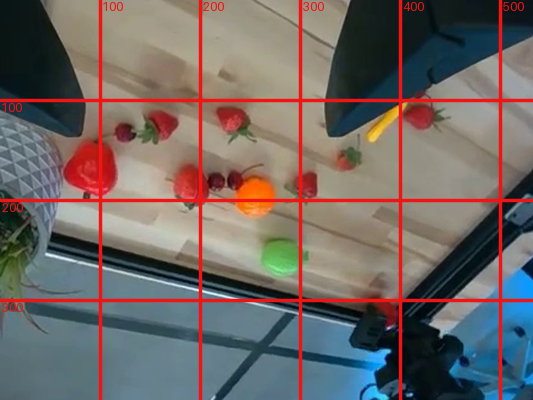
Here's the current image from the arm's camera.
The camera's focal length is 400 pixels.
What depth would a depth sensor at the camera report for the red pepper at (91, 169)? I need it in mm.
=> 431 millimeters.
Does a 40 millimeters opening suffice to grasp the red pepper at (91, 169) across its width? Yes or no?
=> No.
